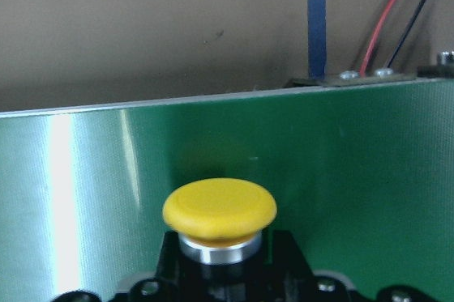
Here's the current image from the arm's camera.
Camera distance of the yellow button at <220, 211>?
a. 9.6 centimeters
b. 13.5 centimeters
b
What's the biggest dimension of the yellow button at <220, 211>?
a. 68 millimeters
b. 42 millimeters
b
